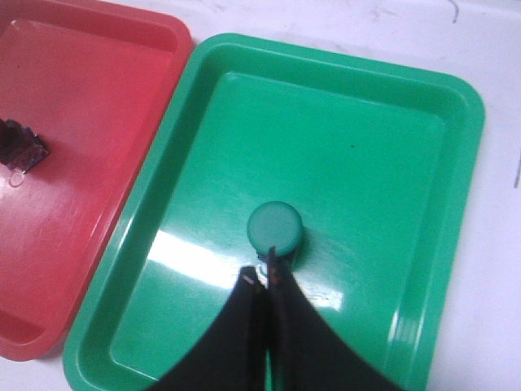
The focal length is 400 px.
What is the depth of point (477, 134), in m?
0.314
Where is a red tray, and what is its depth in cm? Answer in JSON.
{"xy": [91, 69], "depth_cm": 42.3}
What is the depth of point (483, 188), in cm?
32.8
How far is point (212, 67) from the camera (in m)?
0.383
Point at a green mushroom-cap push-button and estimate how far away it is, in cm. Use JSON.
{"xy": [275, 227], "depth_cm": 26.6}
